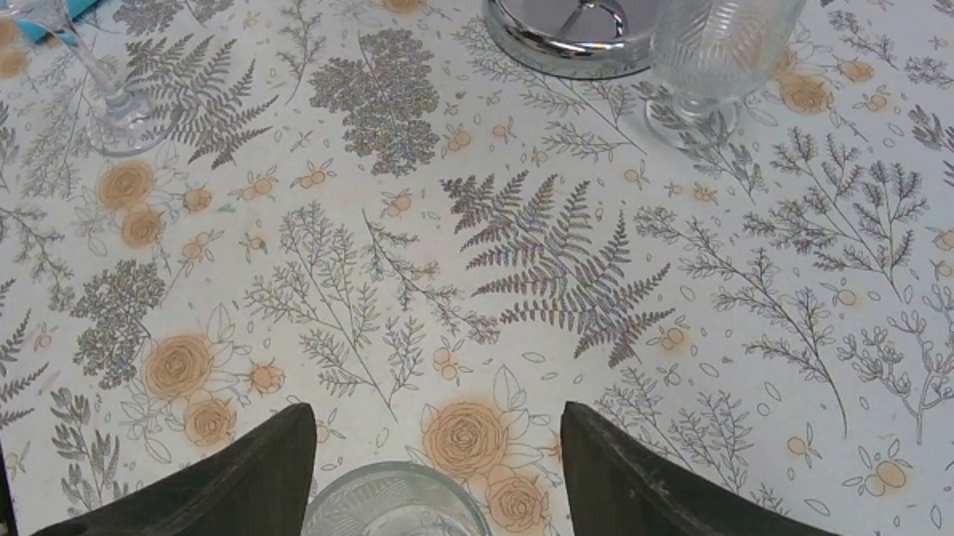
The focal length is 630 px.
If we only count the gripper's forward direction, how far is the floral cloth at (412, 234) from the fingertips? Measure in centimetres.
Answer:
The forward offset of the floral cloth at (412, 234) from the gripper's fingertips along the gripper's axis is 20.9 centimetres.
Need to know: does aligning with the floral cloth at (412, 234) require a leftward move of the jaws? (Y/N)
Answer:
Y.
